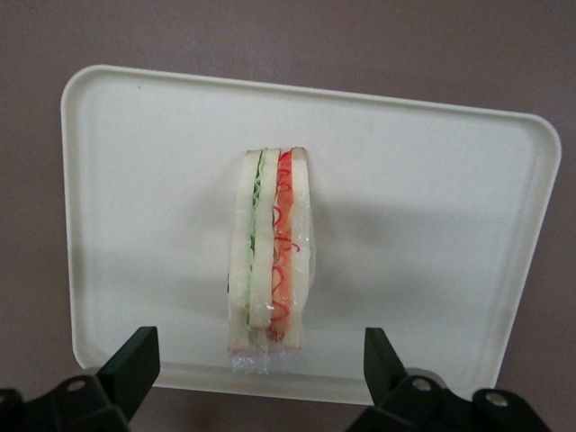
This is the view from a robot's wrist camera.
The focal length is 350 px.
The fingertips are 13 centimetres off the work surface.
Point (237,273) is 7 centimetres above the work surface.
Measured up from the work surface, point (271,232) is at 6 centimetres.
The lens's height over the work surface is 28 centimetres.
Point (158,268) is 0 centimetres above the work surface.
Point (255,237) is 6 centimetres above the work surface.
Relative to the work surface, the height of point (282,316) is 8 centimetres.
